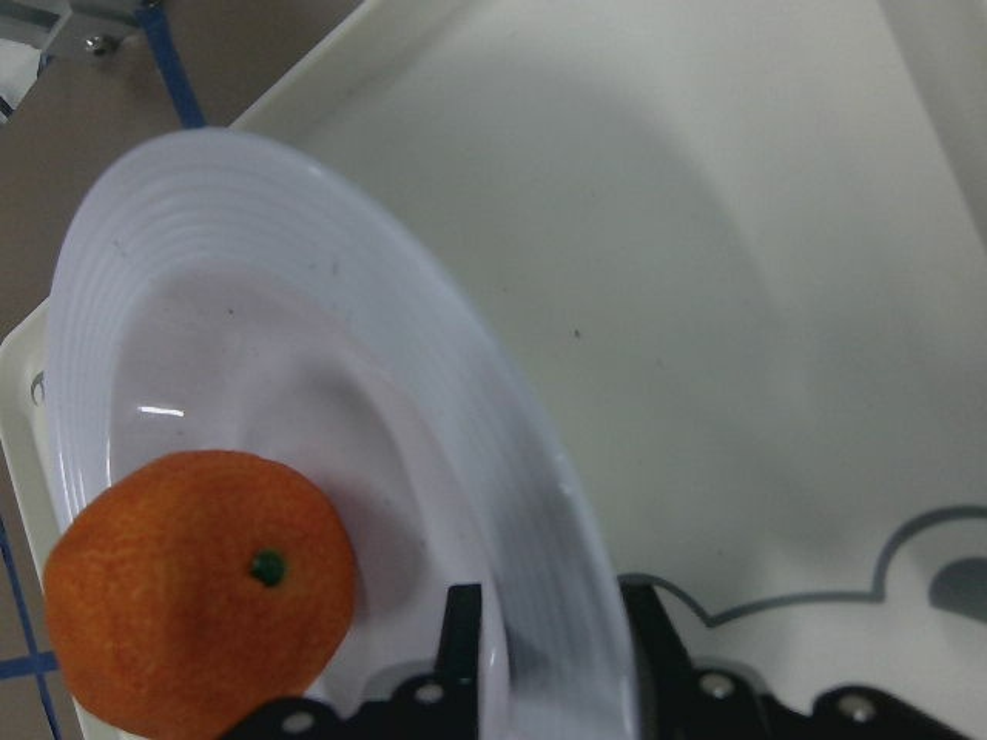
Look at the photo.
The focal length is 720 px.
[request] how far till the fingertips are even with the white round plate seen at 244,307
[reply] 1.0 centimetres
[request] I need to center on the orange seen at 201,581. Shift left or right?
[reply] Left
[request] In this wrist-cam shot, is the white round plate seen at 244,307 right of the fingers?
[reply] No
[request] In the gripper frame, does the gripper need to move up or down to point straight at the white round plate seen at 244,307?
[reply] Up
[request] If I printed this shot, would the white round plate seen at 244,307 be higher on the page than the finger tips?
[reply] Yes
